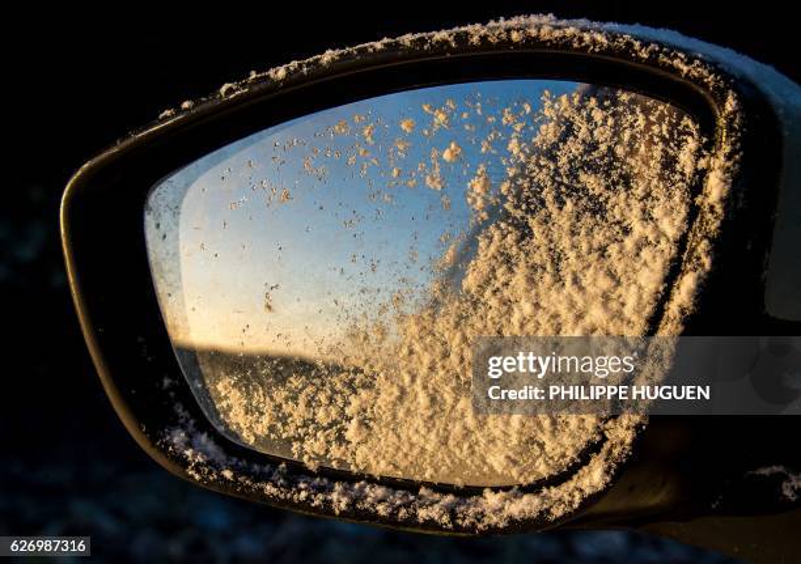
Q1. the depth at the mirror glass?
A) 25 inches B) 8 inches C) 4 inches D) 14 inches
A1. D

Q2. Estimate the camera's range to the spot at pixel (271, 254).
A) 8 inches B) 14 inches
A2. B

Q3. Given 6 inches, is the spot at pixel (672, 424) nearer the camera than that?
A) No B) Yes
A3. A

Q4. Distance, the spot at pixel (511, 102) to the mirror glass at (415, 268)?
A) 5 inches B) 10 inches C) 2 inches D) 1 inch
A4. C

